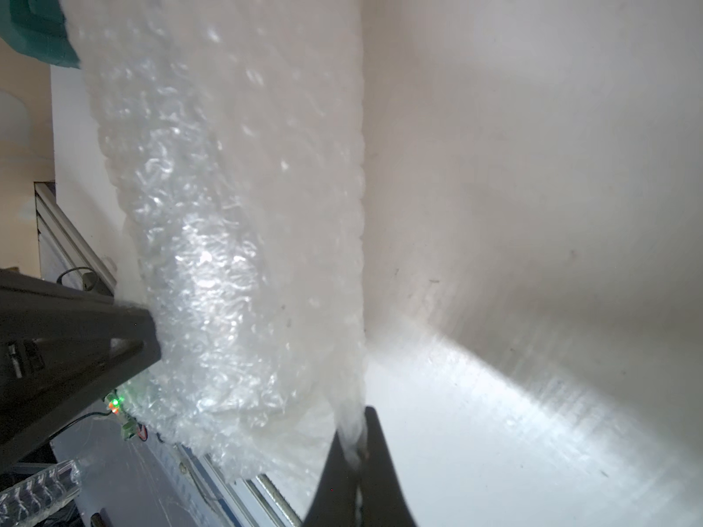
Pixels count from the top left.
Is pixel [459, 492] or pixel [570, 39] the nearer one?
Pixel [570, 39].
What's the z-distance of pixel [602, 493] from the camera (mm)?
About 103 mm.
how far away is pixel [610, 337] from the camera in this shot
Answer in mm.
About 95 mm.
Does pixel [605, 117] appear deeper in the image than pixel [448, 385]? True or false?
False.
